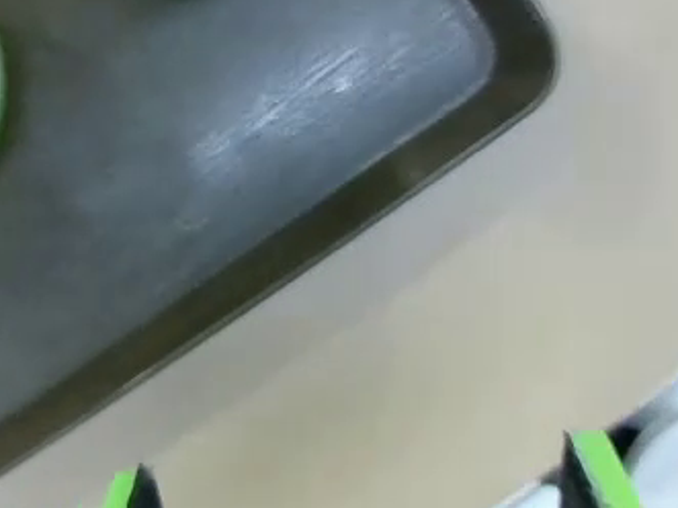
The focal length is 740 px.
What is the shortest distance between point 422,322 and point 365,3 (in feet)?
0.49

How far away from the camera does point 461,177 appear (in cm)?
33.9

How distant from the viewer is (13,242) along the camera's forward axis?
322mm

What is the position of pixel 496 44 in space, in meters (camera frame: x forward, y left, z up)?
(0.328, -0.073, 0.096)

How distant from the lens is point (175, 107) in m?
0.32

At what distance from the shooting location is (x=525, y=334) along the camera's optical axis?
1.152ft

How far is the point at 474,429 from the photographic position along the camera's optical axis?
13.97 inches

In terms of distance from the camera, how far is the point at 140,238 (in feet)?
1.07

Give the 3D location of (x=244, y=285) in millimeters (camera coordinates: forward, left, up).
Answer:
(320, 41, -14)

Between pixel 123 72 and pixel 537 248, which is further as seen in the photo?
pixel 537 248

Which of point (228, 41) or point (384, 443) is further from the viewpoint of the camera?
point (384, 443)

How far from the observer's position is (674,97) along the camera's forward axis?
1.126 feet

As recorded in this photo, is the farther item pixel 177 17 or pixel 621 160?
pixel 621 160

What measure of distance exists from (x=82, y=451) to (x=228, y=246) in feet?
0.41

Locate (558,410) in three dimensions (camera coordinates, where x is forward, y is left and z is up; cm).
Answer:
(35.8, -11.0, -7.9)

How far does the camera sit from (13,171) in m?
0.32

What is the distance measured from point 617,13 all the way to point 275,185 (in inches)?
7.38

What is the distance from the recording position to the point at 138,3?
1.029 feet

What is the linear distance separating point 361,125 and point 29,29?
0.525 feet

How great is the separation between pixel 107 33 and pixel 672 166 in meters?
0.28

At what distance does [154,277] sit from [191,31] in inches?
4.40
